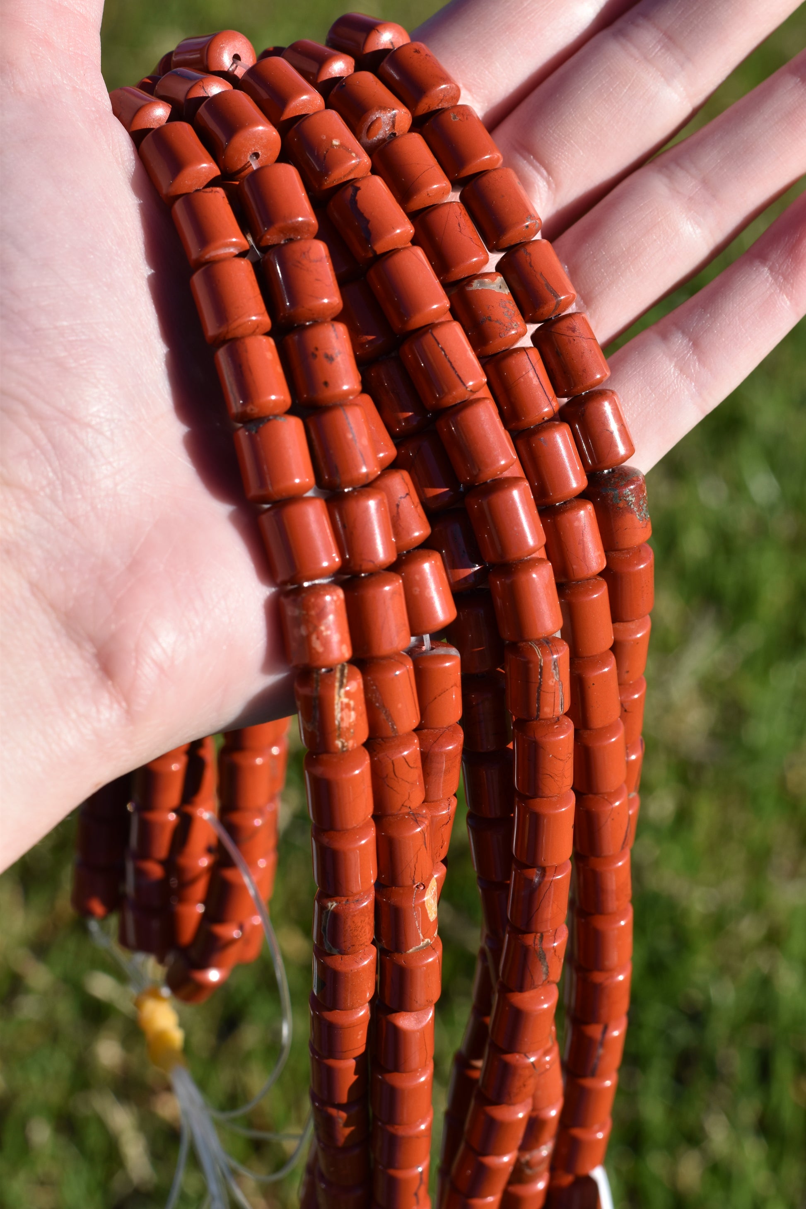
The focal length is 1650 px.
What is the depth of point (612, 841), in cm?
27.5
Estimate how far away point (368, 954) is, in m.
0.26
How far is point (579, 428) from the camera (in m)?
0.27
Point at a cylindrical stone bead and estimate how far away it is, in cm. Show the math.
Pixel: (315, 626)
Opposite edges: (308, 585), (323, 666)
Span in the image = sqrt((323 - 308)**2 + (666 - 585)**2) = 82 px
Physical span ~ 1.3 cm
Depth = focal length * physical span / span in the image = 1650 * 1.3 / 82 = 26.2 cm
